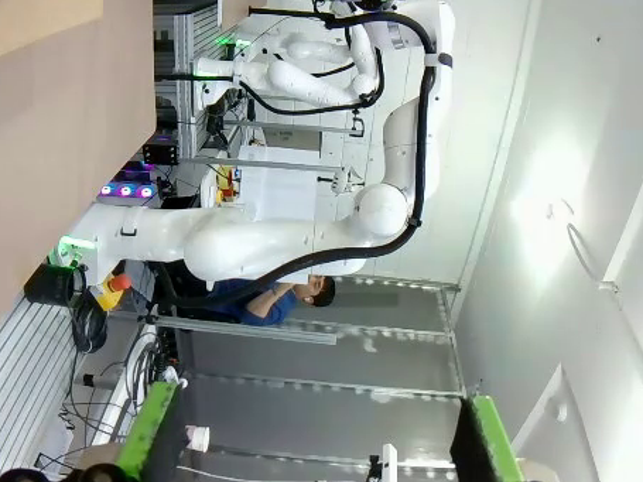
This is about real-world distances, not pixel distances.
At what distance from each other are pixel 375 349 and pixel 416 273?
2.700 ft

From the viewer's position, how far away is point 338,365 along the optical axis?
3383 millimetres

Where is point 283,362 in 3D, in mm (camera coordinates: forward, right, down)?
(3347, -251, 810)

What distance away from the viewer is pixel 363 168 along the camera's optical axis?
3310 mm

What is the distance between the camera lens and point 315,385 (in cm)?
320.3

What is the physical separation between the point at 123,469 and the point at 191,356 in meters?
3.35

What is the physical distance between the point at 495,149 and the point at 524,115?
0.37 meters

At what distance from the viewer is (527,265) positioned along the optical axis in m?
2.92

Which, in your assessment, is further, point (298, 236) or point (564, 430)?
point (564, 430)

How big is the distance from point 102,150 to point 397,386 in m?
2.83

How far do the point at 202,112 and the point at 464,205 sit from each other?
2.27 metres

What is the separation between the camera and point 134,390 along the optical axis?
119.3cm

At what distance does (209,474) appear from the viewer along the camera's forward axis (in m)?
2.65

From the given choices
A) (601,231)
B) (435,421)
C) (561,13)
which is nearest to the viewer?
(601,231)

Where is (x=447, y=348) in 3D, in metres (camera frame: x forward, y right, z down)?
(3.622, 0.928, 0.774)

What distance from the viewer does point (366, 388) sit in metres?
3.21

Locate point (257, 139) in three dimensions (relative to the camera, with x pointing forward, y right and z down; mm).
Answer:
(2783, -346, -565)

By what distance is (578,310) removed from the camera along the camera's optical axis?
2295 mm

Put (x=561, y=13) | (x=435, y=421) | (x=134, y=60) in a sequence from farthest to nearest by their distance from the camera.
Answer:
1. (x=435, y=421)
2. (x=561, y=13)
3. (x=134, y=60)

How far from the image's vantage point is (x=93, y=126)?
80.6cm

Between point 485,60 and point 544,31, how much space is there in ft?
1.47

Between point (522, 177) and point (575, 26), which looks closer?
point (575, 26)

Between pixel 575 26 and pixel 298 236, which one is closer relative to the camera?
pixel 298 236
